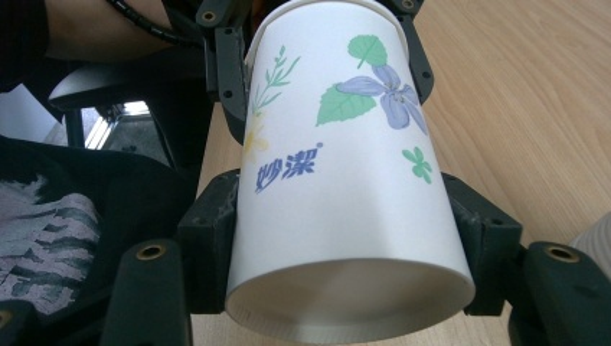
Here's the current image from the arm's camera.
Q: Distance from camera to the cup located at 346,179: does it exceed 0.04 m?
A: Yep.
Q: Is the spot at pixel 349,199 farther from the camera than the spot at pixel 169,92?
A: Nope.
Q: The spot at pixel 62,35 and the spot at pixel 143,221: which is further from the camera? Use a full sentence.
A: Depth comparison of the spot at pixel 62,35 and the spot at pixel 143,221: the farther is the spot at pixel 62,35.
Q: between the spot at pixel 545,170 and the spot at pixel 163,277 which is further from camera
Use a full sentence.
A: Comparing the spot at pixel 545,170 with the spot at pixel 163,277, the object at greater depth is the spot at pixel 545,170.
